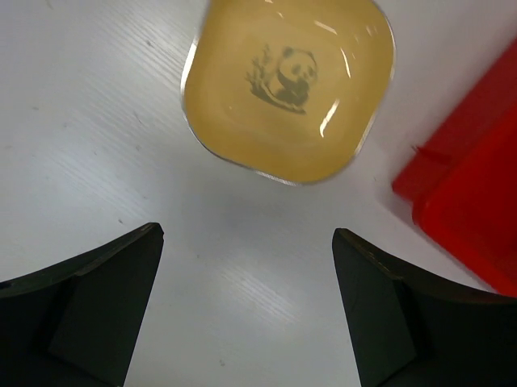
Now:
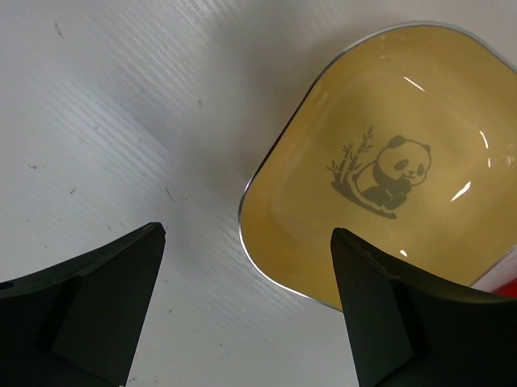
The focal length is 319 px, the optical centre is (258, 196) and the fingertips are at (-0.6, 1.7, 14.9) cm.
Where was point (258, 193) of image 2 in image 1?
[195, 96]
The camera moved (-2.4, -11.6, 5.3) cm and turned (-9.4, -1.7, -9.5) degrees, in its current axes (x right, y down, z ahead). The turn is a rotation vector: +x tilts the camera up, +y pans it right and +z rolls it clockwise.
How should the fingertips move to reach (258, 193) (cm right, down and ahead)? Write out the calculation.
Match in image 1: (195, 96)
Lens distortion: small
Corrected for the turn = (195, 96) rotated by (9.4, 1.7, 9.5) degrees = (224, 27)
Disparity in y = 27 − 193 = -166 px
Pixels from centre = 27 − 196 = -169 px
Depth = (focal length × move down − pixels from centre × move ahead) / disparity = (319 × (-11.6) − (-169) × 5.3) / (-166) = (-3700.4 − (-895.7)) / (-166) = -2804.7 / (-166) = 16.9 cm
Right of the camera = (x − centre x) × depth / focal length = (258 − 258) × 16.9 / 319 = 0.0 cm
Down from the camera = (y − centre y) × depth / focal length = (193 − 196) × 16.9 / 319 = -0.2 cm
Offset = (right, down, depth) − fingertips = (0.0, -0.2, 16.9) − (-0.6, 1.7, 14.9) = (0.6, -1.9, 2.0) cm
Is that point where the fingertips would close? no
